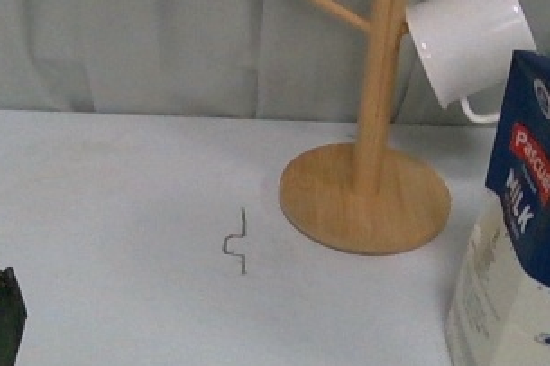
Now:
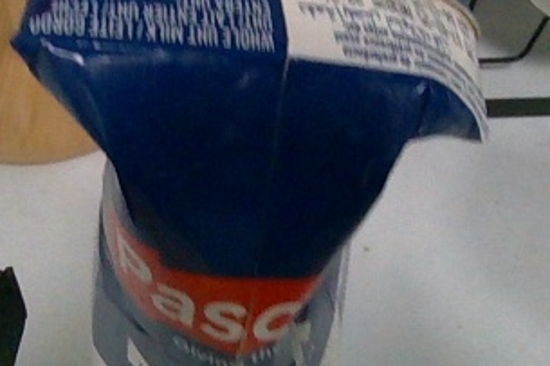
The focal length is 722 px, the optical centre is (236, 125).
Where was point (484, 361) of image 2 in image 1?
out of view
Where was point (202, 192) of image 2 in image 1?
out of view
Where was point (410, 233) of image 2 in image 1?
out of view
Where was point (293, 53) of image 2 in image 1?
out of view
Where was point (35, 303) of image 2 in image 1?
[397, 330]
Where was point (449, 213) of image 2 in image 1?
out of view
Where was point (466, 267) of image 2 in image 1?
out of view
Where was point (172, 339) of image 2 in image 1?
out of view
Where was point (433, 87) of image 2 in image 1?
out of view
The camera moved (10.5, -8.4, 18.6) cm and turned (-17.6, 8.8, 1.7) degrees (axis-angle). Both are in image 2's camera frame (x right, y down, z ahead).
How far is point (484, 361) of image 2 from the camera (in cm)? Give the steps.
Match in image 1: out of view, so can't triangulate
Depth by eye: about 27.1 cm
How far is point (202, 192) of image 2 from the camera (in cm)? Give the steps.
Match in image 1: out of view, so can't triangulate
Depth by eye: about 8.2 cm
